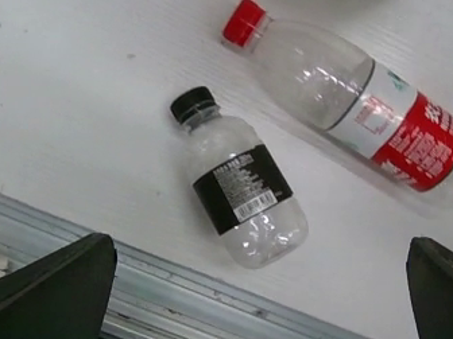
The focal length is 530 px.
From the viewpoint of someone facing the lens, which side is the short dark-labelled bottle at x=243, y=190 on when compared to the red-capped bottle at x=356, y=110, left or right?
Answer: right
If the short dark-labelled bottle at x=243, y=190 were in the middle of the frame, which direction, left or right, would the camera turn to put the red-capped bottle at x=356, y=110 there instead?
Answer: right
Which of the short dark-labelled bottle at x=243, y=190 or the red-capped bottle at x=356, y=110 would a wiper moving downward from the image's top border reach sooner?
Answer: the red-capped bottle
